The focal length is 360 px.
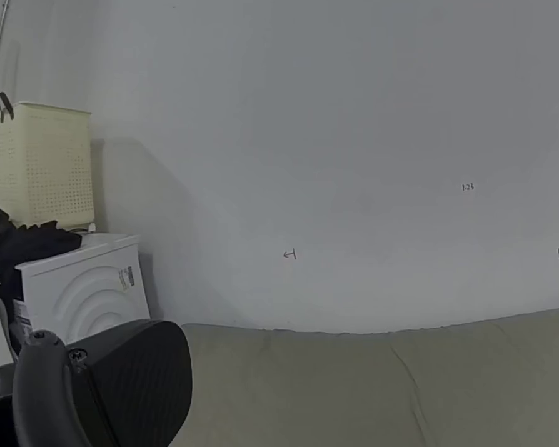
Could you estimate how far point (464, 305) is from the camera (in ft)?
3.677

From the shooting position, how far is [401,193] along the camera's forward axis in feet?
3.742

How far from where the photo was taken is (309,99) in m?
1.202

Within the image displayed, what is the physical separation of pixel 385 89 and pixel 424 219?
0.469m

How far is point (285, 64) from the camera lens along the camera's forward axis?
1.214 metres

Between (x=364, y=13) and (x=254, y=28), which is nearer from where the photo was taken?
(x=364, y=13)

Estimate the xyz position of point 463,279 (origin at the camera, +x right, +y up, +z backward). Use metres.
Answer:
(0.616, -0.215, -1.110)

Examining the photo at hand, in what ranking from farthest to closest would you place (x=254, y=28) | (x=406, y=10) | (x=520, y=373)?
(x=254, y=28) → (x=406, y=10) → (x=520, y=373)

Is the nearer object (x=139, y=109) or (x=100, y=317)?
(x=100, y=317)

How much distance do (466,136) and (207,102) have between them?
3.213ft

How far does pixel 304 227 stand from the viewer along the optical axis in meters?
1.272

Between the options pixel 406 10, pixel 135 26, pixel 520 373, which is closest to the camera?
pixel 520 373

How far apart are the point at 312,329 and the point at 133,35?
57.62 inches

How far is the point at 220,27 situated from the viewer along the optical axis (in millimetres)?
1285

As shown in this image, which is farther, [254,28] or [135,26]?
[135,26]

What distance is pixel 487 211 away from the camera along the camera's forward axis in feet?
3.447

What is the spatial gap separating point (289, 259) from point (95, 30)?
1.454m

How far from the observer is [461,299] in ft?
3.683

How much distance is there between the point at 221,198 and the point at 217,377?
25.89 inches

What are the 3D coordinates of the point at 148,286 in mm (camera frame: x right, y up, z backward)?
(-591, -289, -1556)

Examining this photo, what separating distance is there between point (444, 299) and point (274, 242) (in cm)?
63.9

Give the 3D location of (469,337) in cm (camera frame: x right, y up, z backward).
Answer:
(55.3, -38.1, -96.4)

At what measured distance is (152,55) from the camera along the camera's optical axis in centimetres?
140.7
